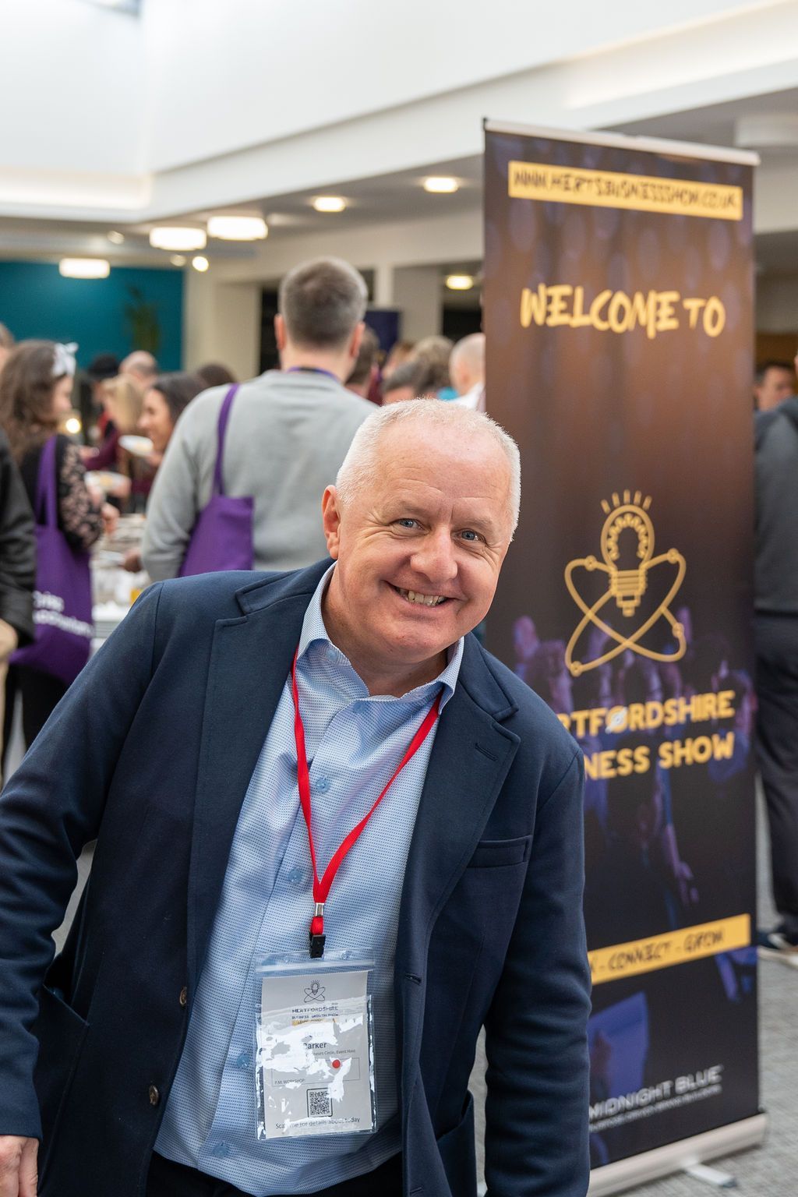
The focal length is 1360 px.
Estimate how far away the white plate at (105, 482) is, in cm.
608.2
